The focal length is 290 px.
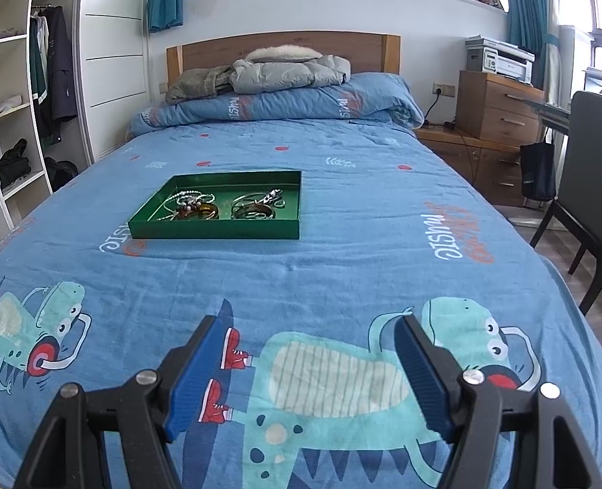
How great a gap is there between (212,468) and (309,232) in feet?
1.185

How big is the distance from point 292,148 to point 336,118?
55.9cm

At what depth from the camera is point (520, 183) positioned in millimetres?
1499

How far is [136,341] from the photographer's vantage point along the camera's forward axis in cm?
28.5

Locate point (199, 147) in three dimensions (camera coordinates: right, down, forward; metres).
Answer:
(-0.365, -0.347, 0.956)

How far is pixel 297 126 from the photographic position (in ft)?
3.891

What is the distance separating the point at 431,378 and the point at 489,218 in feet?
1.889

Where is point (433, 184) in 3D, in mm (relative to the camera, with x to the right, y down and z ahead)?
(325, -148, 651)

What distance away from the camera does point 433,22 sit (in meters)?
1.346

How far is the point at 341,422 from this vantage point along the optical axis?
0.711ft

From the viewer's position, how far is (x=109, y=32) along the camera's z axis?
44.49 inches

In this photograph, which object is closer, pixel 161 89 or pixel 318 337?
pixel 318 337

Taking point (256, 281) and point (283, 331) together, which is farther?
point (256, 281)

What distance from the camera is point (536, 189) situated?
1.218m

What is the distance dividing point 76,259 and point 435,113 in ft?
6.834

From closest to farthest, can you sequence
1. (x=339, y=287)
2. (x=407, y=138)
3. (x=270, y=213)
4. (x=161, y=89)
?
1. (x=339, y=287)
2. (x=270, y=213)
3. (x=407, y=138)
4. (x=161, y=89)

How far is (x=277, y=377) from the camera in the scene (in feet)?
0.848
